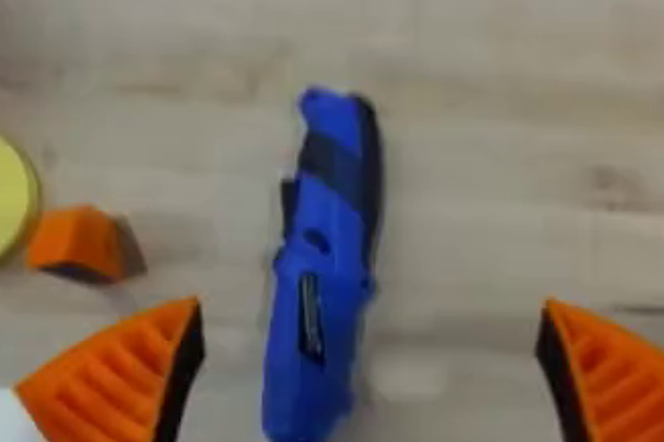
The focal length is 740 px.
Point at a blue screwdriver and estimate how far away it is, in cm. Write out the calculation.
Position in the image: (332, 195)
Opposite edges: (277, 289), (368, 297)
Size in pixels = sqrt((368 - 277)^2 + (297 - 289)^2) = 91 px
True size: about 4.9 cm
Distance from the camera = focal length * true size / size in pixels = 740 * 4.9 / 91 = 39.8 cm
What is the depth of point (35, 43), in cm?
45.2
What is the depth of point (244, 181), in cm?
44.0
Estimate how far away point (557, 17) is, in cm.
45.8
